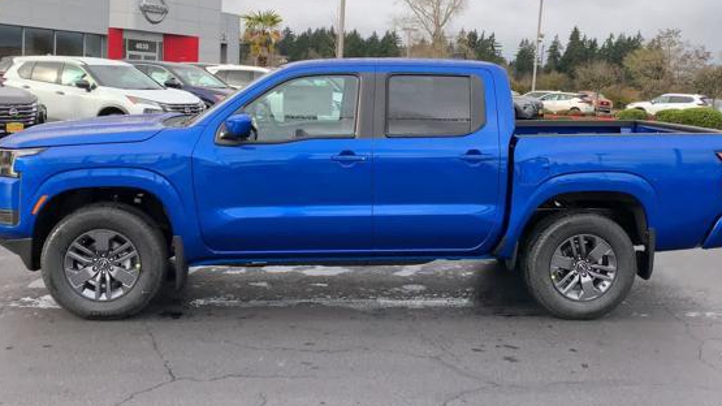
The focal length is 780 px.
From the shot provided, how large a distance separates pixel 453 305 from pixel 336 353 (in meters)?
1.38

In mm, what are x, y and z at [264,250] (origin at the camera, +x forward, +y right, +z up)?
(5448, -672, -331)

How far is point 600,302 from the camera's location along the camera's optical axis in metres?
5.59

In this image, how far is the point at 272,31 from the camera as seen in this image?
46.1m

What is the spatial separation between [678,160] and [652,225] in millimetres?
491

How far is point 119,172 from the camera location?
5215 millimetres

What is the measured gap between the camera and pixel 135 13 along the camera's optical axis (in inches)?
1600

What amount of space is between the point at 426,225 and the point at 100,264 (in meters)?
2.26

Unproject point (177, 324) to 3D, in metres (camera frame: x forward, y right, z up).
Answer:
(5.40, -1.27, -0.84)

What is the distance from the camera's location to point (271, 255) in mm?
5483

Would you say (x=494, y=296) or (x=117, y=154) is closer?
(x=117, y=154)

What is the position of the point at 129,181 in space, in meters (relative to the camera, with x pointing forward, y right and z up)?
(5.24, -1.55, 0.14)

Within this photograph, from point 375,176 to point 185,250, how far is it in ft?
4.61

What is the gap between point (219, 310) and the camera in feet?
18.8

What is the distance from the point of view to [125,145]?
207 inches

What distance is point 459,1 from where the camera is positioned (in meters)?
50.6

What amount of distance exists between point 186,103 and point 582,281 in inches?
436

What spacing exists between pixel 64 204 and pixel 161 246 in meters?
0.80

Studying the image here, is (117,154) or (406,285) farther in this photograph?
(406,285)

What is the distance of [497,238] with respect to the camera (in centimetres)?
555
